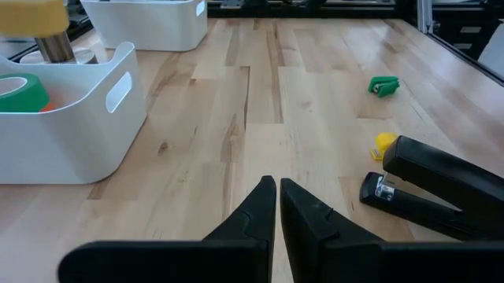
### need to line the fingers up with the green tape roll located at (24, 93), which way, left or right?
left

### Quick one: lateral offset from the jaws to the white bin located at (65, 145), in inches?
left by 6.0 in

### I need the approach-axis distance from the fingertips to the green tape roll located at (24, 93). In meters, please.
about 0.154 m

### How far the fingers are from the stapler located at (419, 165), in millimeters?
about 124 mm

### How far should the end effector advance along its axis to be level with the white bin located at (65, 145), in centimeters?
about 8.1 cm

